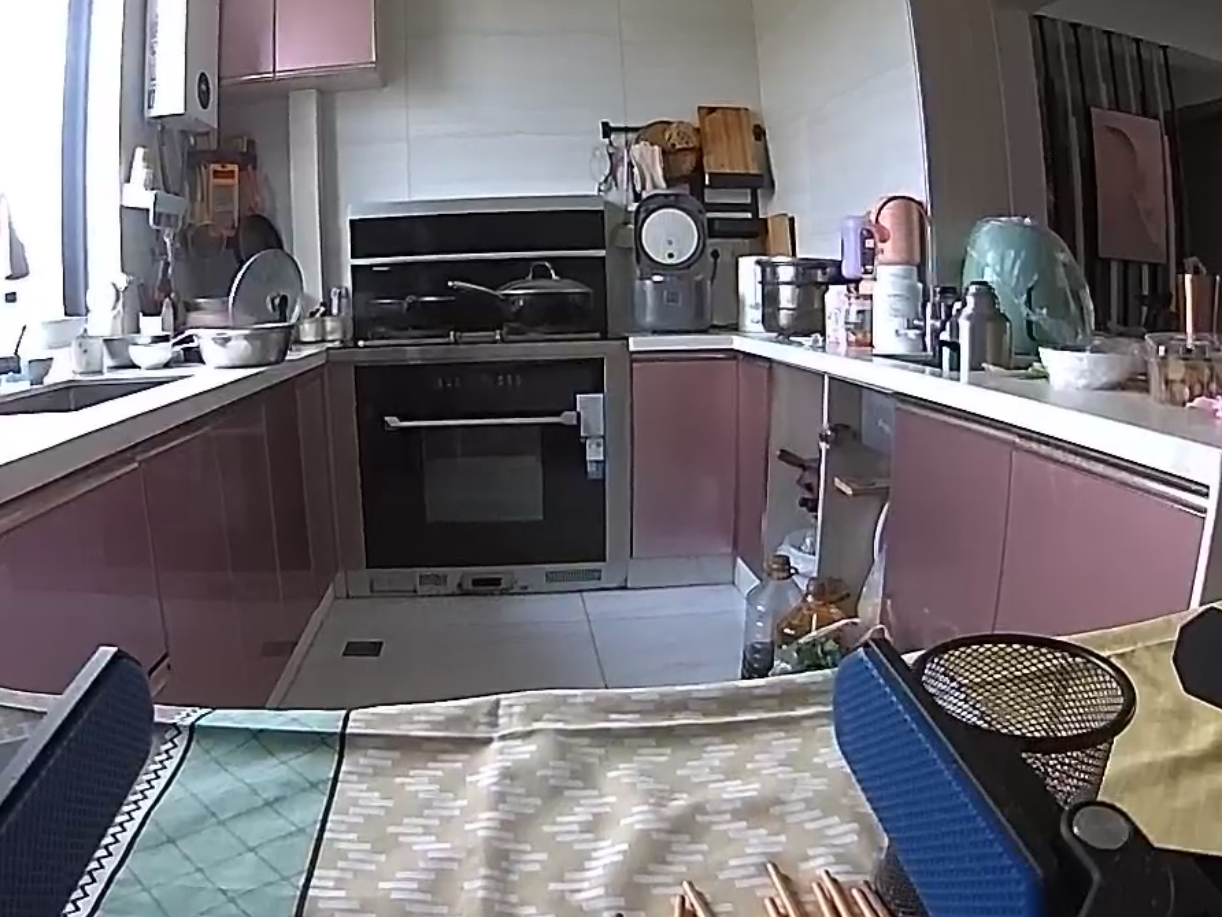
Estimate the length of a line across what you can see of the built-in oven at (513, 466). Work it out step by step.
True span ≈ 82.4 cm
Endpoints: (358, 468), (628, 466)
Apparent span = √((628 - 358)² + (468 - 466)²) = 270 px
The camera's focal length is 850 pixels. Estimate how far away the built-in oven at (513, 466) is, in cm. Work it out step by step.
Depth = focal length · true span / apparent span = 850 · 82.4 / 270 = 259.4 cm
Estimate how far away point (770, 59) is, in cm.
278.9
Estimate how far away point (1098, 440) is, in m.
0.82
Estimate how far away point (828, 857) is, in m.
0.30
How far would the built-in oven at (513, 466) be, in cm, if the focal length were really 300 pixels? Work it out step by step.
Depth = focal length · true span / apparent span = 300 · 82.4 / 270 = 91.6 cm
